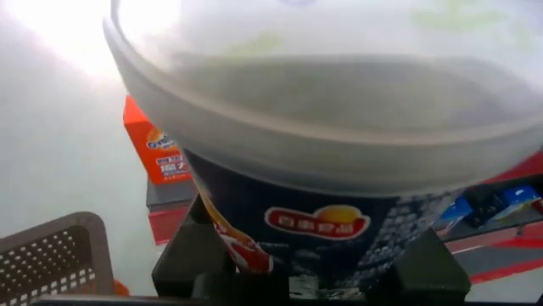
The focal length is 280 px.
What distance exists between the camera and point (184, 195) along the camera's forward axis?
0.940ft

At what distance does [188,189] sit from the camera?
11.47 inches

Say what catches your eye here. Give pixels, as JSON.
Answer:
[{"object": "chip can", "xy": [321, 153]}, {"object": "grey mesh basket", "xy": [51, 263]}]

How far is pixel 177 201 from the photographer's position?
28.3 centimetres
